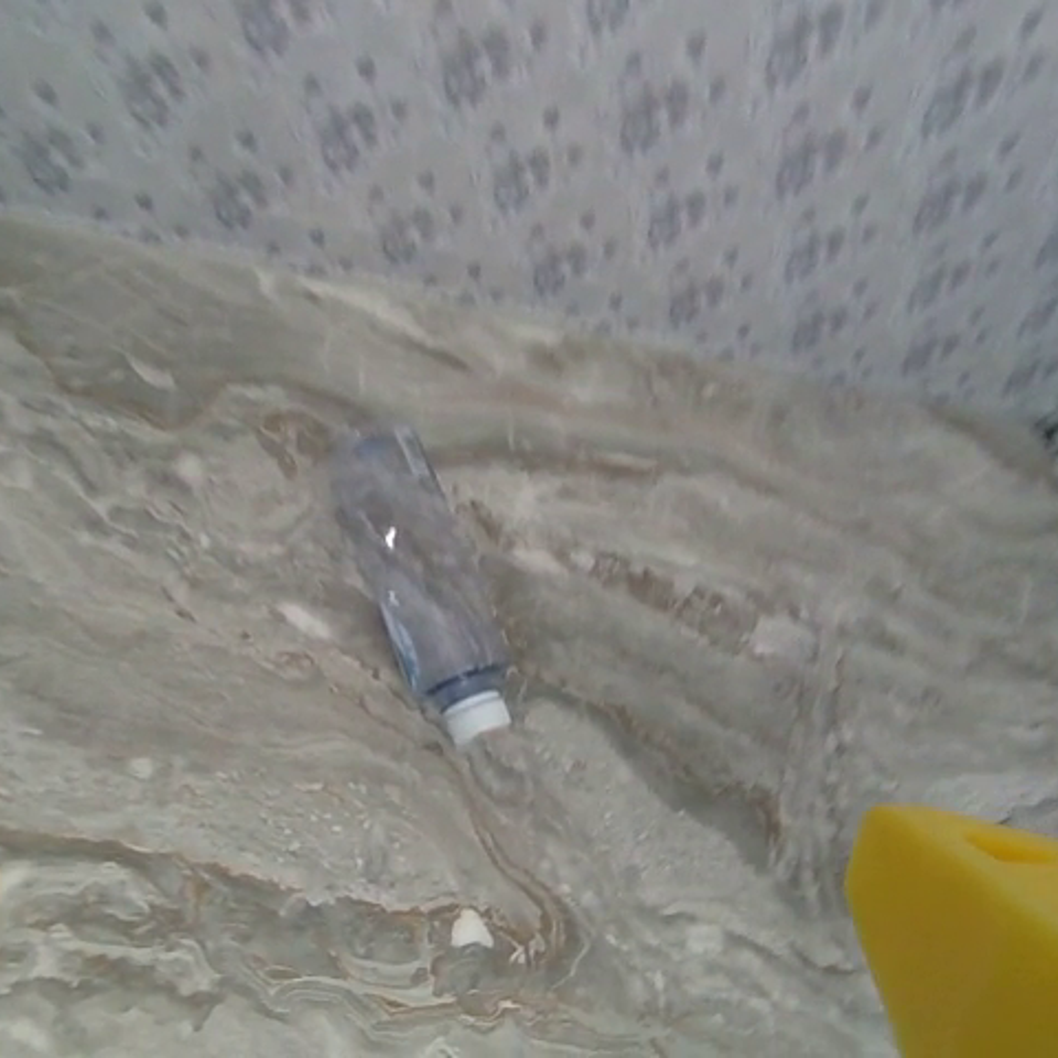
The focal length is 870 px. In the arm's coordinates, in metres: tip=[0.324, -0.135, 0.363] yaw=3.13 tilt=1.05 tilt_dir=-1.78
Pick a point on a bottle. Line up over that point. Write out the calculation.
Bottle: at (417, 578)
Spot straight below the gripper: (162, 1018)
Gap right in the image ~ 0.101 m
Gap up in the image ~ 0.211 m
Image right, in the arm's axes = (cos(yaw), sin(yaw)) = (cos(3.13), sin(3.13)) = (-1.000, 0.012)
Image up, in the arm's axes = (-sin(yaw), cos(yaw)) = (-0.012, -1.000)
Move = gap right * image right + gap up * image up = 0.101 * (-1.000, 0.012) + 0.211 * (-0.012, -1.000) = (-0.104, -0.210) m
New position = tip + move = (0.324, -0.135) + (-0.104, -0.210) = (0.220, -0.345) m
Length of the move = sqrt((-0.104)**2 + (-0.210)**2) = 0.234 m
Lined up to begin with (within 0.02 m)? 0.234 >= 0.02, so no
